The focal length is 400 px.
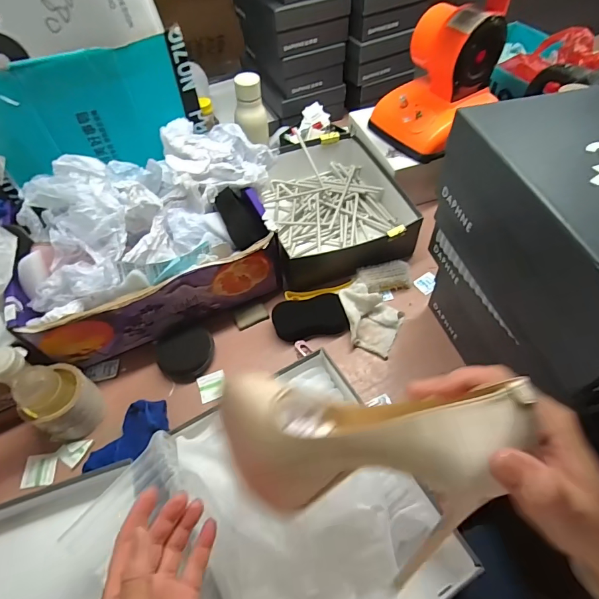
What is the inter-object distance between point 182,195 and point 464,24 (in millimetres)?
547

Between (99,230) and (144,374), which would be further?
(144,374)

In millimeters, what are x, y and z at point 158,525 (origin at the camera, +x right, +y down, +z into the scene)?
(-118, 190, 332)

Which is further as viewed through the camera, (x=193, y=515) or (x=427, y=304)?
(x=427, y=304)

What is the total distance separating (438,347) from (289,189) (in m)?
0.47

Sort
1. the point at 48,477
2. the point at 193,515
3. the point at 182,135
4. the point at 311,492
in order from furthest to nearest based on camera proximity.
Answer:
1. the point at 182,135
2. the point at 48,477
3. the point at 193,515
4. the point at 311,492

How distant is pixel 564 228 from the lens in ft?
1.05

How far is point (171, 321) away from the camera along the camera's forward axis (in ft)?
2.15

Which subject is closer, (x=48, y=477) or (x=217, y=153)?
(x=48, y=477)

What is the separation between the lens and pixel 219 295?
2.240ft

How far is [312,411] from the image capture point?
337 mm

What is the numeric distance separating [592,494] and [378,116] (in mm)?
757

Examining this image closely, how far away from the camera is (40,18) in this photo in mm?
540

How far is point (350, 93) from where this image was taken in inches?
39.31

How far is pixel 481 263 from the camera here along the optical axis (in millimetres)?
465

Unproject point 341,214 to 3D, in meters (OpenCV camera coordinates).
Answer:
(0.086, -0.174, 0.808)

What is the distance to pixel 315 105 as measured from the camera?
3.150 feet

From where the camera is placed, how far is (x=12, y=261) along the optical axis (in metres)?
0.57

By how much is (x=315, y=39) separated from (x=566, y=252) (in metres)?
0.80

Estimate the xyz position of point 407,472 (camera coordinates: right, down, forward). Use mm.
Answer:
(69, 111, 254)

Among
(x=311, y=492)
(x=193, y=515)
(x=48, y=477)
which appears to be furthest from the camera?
(x=48, y=477)

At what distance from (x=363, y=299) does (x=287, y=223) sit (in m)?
0.24

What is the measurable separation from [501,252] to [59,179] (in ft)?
2.00
